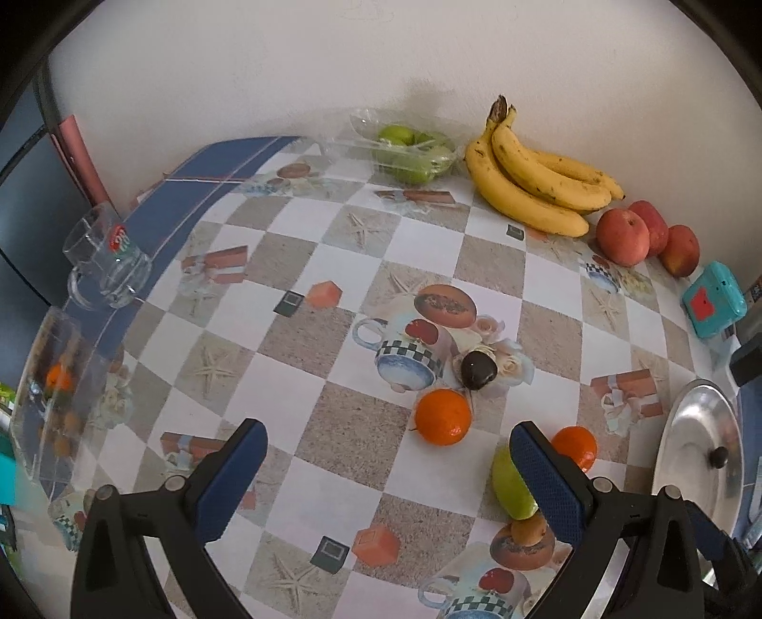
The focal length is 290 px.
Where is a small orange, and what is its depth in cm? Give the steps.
Location: (443, 411)
Edges: (443, 388), (443, 445)
Apparent size = 445 − 388 = 57 px
Actual size ≈ 3.6 cm
Distance from the camera = focal length × actual size / apparent size = 290 × 3.6 / 57 = 18.3 cm
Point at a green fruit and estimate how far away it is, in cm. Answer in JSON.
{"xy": [512, 493], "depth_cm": 14.5}
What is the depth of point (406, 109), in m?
0.339
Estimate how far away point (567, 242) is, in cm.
28.1
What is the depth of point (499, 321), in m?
0.232
